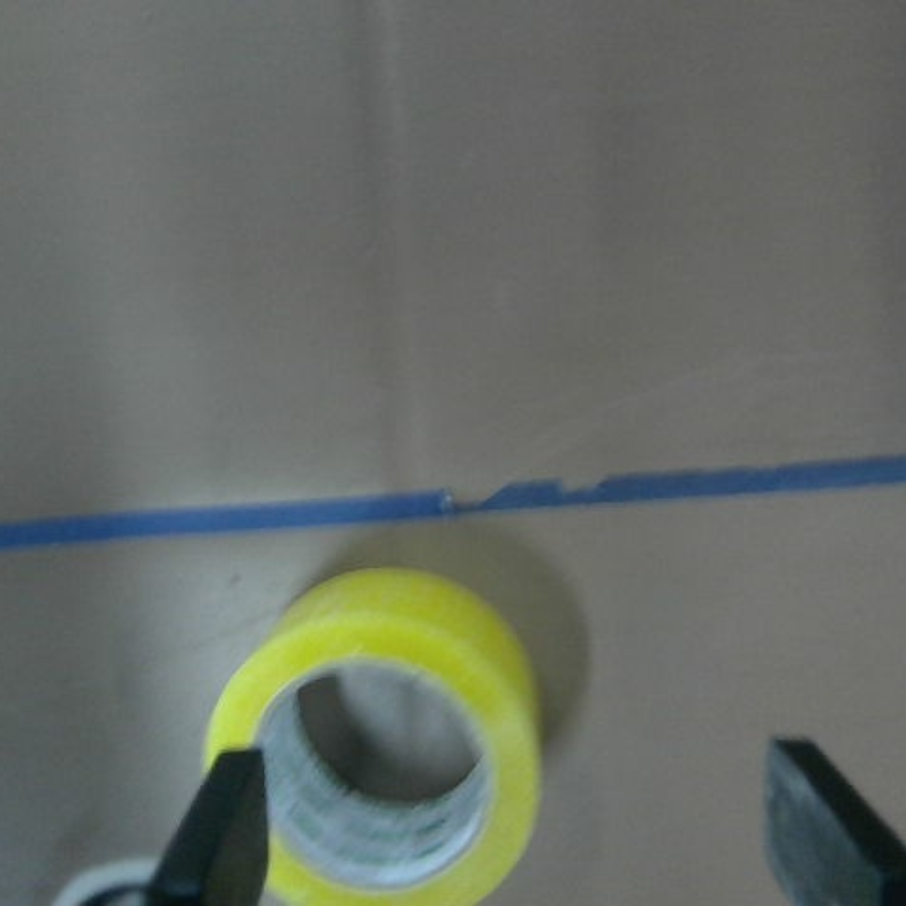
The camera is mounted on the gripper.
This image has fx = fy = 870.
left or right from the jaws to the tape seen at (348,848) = left
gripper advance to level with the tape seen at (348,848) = 13.9 cm
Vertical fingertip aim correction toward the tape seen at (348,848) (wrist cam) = down
